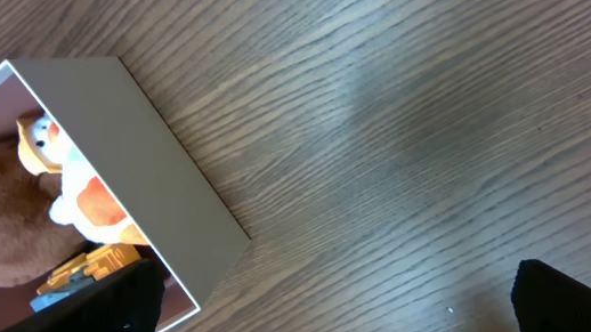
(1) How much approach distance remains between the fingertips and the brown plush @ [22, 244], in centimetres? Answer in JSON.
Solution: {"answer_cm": 15.1}
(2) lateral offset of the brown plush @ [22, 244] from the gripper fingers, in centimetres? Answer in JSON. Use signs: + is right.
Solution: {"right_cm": -24.0}
